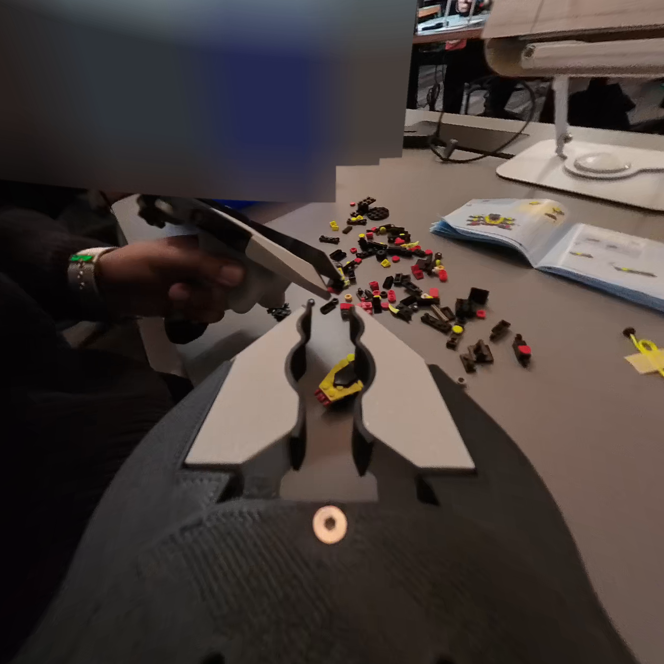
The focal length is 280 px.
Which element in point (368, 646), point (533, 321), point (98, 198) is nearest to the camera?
point (368, 646)

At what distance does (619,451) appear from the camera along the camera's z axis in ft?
0.579

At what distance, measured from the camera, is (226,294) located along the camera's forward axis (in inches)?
8.80

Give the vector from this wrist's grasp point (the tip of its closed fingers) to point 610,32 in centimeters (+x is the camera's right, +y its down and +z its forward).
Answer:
(28.4, -29.1, 13.1)

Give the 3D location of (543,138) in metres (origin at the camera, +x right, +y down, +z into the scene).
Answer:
(0.380, -0.347, 0.499)

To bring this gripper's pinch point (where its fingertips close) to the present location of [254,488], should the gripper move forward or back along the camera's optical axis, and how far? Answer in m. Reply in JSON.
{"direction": "back", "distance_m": 0.094}

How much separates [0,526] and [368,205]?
47.0 cm

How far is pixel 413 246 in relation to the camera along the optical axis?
34.6cm

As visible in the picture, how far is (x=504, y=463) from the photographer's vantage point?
6.4 cm

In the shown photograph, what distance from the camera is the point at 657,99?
1.778 m

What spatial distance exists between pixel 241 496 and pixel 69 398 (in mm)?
177

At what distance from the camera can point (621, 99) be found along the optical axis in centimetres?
145.2

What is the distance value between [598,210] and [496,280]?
18.8 centimetres

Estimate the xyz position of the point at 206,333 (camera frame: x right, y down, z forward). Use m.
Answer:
(-0.138, 0.002, 0.305)

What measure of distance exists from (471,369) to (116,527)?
23.2 cm

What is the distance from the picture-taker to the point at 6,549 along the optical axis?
0.119 metres

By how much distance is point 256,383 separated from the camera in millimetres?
85

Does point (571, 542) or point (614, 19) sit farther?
point (614, 19)

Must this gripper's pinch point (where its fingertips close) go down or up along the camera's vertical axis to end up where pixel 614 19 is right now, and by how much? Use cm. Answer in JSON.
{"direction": "up", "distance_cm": 28.8}

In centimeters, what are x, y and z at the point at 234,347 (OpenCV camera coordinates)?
(-10.0, 1.6, 28.5)

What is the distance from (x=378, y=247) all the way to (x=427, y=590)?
1.132 ft

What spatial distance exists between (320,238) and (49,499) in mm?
351

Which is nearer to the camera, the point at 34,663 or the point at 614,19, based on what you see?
the point at 34,663

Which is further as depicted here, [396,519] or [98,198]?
[98,198]

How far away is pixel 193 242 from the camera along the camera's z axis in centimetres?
20.9

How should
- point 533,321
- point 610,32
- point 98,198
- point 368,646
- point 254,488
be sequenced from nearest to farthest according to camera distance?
point 368,646
point 254,488
point 533,321
point 610,32
point 98,198

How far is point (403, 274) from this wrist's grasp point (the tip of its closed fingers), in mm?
193
